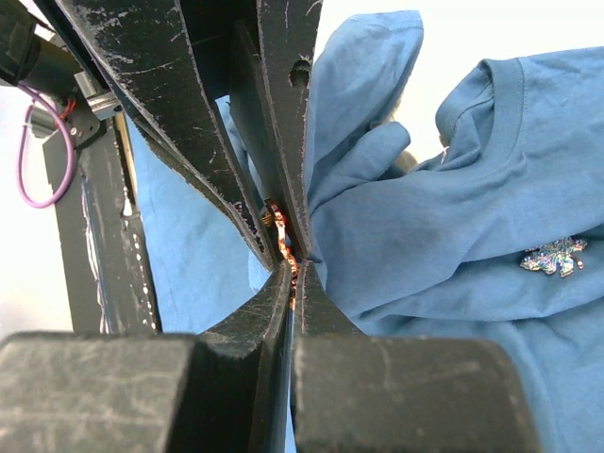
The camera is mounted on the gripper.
**Is the spot at (400, 212) in excess of 5 inches from the lens?
[1] Yes [2] No**
1

**Depth reading at the spot at (124, 219)?
[1] 6 inches [2] 17 inches [3] 12 inches [4] 8 inches**
2

**How far away from the viewer does the spot at (85, 157) sit?
[1] 18 inches [2] 7 inches [3] 11 inches**
1

**I need to know which is nearer the camera, the spot at (357, 157) or the spot at (37, 269).
[1] the spot at (37, 269) [2] the spot at (357, 157)**
2

**Say the depth of the spot at (63, 310).
[1] 11 inches [2] 5 inches [3] 17 inches [4] 7 inches**
3

**the depth at the spot at (54, 86)?
[1] 31 inches [2] 18 inches**
2

